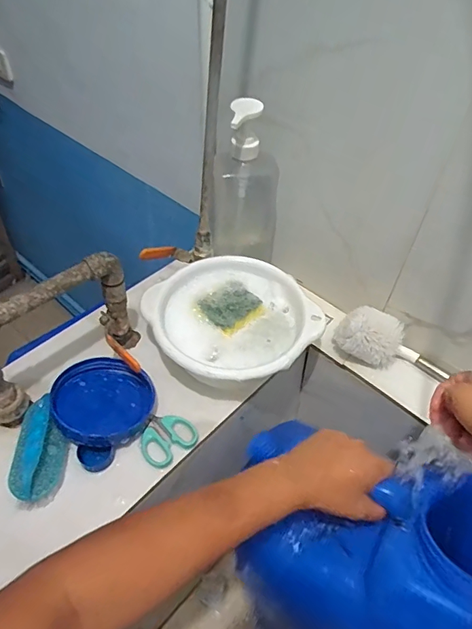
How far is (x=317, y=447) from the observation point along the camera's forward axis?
1.451ft

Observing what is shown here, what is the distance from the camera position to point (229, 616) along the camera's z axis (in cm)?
76.5

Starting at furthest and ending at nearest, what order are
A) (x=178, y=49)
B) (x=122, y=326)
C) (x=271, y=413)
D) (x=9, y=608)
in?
(x=178, y=49) > (x=271, y=413) > (x=122, y=326) > (x=9, y=608)

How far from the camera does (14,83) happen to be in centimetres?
118.8

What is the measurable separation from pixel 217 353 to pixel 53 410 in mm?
206

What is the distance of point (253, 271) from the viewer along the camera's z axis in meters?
0.652

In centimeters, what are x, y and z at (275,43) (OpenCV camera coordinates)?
(5.0, -34.2, 56.0)

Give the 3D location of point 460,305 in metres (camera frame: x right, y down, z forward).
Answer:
(0.274, -0.011, 0.551)

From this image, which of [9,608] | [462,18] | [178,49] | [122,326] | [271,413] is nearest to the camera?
[9,608]

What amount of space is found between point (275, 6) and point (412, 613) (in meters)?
0.676

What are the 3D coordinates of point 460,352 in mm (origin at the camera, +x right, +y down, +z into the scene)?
(298, 50, 598)

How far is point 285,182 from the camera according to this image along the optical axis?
654mm

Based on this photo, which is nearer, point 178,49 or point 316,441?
point 316,441

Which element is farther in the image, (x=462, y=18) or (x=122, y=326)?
(x=122, y=326)

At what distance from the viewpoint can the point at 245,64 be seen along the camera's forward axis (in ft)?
1.912

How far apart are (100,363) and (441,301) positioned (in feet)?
1.462

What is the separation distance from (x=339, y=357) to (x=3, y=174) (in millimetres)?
1502

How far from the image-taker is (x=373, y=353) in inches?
23.44

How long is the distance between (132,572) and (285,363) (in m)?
0.281

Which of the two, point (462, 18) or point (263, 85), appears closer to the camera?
point (462, 18)

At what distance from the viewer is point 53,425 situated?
51.8cm

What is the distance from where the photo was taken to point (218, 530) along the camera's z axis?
364 mm

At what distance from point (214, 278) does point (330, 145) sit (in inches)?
9.44
